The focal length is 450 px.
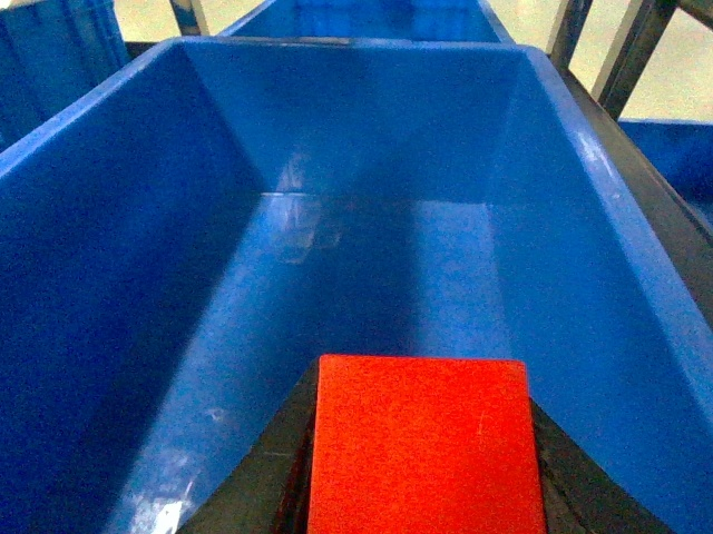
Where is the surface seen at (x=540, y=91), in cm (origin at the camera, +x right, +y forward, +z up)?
(13.6, 34.4, 14.6)

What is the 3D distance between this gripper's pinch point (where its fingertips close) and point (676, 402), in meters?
0.118

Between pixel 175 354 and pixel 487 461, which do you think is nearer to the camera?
pixel 487 461

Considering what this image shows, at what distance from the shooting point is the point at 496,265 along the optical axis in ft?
1.438

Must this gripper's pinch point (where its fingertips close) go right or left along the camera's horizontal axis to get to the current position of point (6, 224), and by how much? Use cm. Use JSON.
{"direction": "left", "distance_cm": 21.1}

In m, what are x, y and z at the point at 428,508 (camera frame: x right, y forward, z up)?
(0.009, 0.065, -0.034)

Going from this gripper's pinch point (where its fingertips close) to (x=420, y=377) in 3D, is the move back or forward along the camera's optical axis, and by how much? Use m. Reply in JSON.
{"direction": "back", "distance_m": 0.026}

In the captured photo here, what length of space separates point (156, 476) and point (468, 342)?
25.0 cm

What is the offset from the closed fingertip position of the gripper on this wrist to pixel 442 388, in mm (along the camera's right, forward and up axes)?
(4, -26, 4)

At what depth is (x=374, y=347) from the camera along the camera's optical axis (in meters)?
0.372

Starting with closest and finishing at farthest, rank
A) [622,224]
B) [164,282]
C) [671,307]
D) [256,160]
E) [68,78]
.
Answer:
[671,307] → [622,224] → [164,282] → [256,160] → [68,78]

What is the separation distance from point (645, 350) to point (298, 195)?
0.416 metres

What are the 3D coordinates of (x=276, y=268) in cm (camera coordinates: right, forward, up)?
(-8.8, 44.0, 1.0)

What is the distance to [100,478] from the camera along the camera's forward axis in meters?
0.289

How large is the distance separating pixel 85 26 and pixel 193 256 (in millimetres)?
550

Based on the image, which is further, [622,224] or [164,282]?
[164,282]

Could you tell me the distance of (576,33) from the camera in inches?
29.01

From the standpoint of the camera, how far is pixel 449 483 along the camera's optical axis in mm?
67

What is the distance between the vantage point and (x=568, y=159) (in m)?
0.275

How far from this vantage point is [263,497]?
0.205 feet

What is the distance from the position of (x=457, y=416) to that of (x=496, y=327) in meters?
0.327

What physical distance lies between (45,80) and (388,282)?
0.612 metres

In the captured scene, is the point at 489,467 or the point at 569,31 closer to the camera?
the point at 489,467

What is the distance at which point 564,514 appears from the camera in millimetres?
66

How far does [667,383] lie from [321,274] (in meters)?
0.316

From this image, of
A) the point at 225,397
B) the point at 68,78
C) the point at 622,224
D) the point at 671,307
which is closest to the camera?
the point at 671,307

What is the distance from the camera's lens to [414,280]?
16.86 inches
